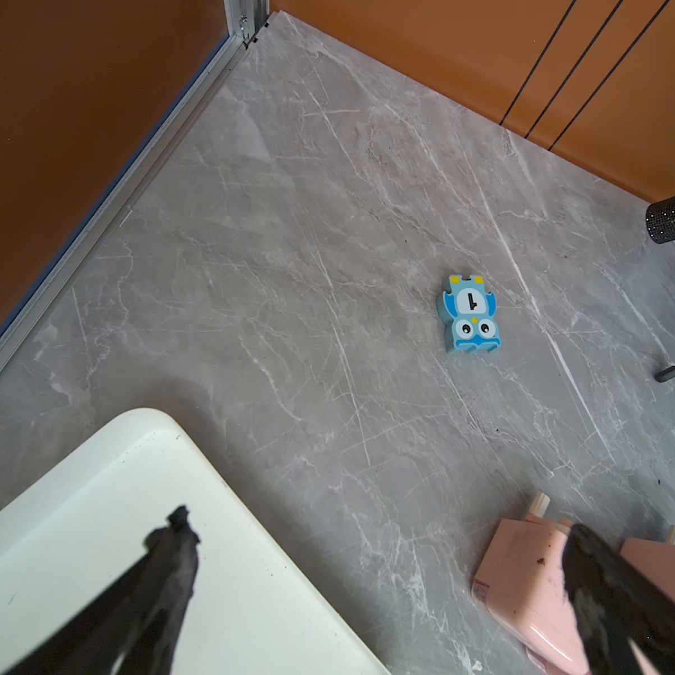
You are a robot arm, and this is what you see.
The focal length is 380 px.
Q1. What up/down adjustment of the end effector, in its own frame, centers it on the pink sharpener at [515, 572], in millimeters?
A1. The gripper should go 162 mm down.

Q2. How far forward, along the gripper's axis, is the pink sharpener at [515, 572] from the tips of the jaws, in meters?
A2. Something like 0.096 m.

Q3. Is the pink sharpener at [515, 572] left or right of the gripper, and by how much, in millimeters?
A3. Best guess: 88 mm to the right.

